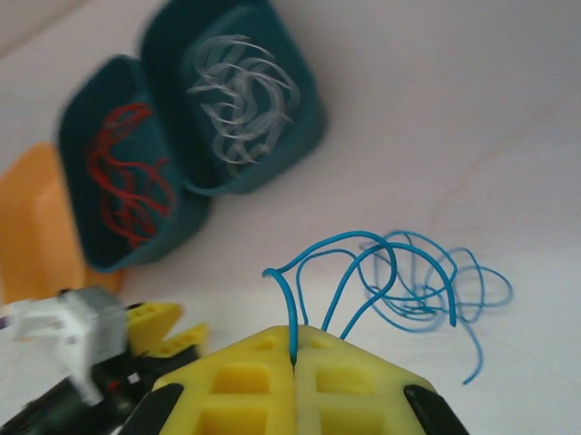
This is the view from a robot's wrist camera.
Let me know the depth of pixel (556, 140). Answer in cm. Round it. Digits only.
28
Distance of pixel (31, 236) relative to pixel (331, 71) (cm)? Round it. Digits only.
50
Less than 50 cm between the lens and pixel (132, 405)? Answer yes or no.
yes
How far from the camera would you say pixel (31, 236) is (cm)? Round it. Digits only.
53
Distance from camera to pixel (165, 33): does it exceed 70 cm? Answer yes or no.
no
Please determine whether pixel (331, 71) is closer to the camera than pixel (474, 86). Answer yes or no.
no
i need the depth for pixel (336, 315)
Answer in cm. Round it. Digits only.
33
